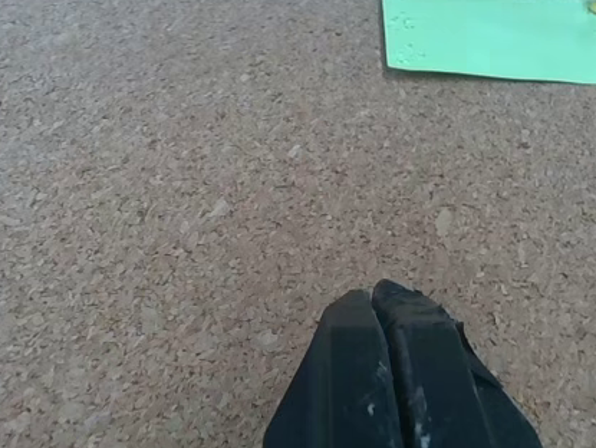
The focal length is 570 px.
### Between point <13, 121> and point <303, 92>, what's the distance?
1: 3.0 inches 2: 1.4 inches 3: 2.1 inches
1: 3.0 inches

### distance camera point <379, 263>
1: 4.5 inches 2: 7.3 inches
1: 4.5 inches

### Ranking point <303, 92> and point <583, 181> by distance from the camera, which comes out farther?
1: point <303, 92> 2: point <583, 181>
1: point <303, 92>

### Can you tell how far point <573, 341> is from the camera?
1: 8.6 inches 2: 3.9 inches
2: 3.9 inches

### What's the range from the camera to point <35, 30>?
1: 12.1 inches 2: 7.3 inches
2: 7.3 inches

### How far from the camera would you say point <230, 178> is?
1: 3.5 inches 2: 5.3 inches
2: 5.3 inches

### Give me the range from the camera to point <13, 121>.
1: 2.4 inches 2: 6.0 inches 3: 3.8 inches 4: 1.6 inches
2: 6.0 inches

